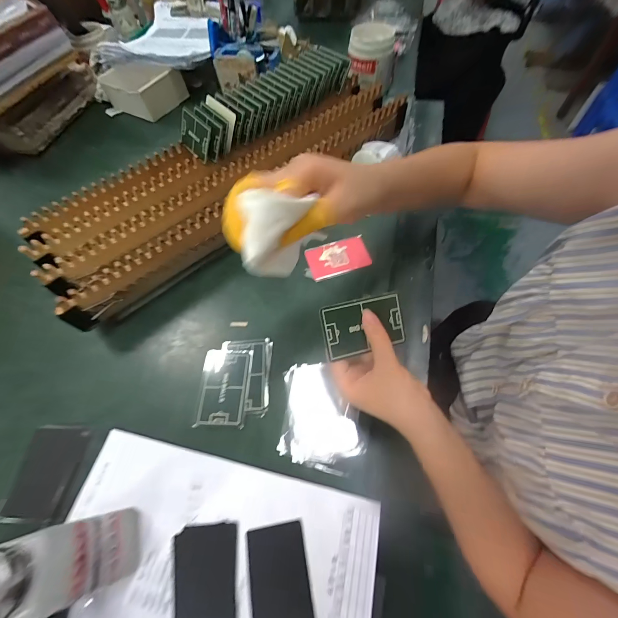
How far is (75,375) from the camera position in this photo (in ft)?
1.175

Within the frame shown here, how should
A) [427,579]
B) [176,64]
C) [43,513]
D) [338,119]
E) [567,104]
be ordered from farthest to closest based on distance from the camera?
1. [567,104]
2. [427,579]
3. [176,64]
4. [338,119]
5. [43,513]

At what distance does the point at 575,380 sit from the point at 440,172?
9.21 inches

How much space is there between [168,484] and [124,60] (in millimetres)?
790

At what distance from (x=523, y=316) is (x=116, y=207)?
50.5 centimetres

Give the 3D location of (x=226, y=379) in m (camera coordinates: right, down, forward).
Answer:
(-0.098, 0.084, 0.344)

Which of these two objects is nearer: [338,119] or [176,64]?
[338,119]

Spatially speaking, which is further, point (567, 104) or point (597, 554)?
point (567, 104)

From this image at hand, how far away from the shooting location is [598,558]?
18.7cm

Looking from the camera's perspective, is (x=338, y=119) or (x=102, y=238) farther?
(x=338, y=119)

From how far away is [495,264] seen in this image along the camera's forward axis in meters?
1.297

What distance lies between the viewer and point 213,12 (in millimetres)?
687

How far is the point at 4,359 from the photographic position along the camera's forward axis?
375 mm

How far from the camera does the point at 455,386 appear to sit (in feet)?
1.554

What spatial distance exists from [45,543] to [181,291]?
274mm

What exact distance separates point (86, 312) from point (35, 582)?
0.831 ft

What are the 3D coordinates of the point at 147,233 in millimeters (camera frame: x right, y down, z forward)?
(-219, -103, 394)

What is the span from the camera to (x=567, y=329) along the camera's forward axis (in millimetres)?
235

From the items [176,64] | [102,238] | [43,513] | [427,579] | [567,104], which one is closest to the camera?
[43,513]

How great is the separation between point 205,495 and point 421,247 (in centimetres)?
42.6

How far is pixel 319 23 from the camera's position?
0.840m

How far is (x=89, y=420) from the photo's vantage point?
0.333 metres

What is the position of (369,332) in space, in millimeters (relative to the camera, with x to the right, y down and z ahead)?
(57, 22, 277)
